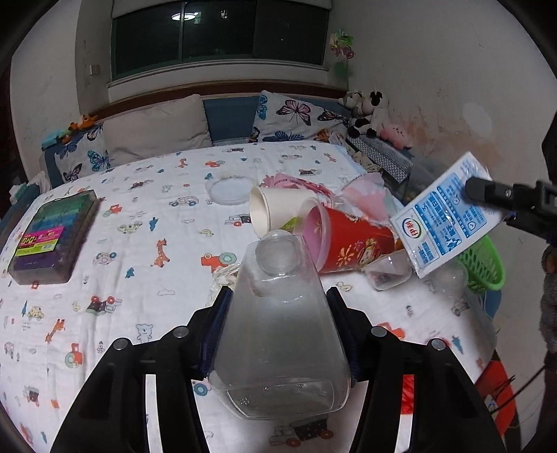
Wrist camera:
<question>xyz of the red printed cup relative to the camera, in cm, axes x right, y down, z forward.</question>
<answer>6.4, 0.4, 20.9</answer>
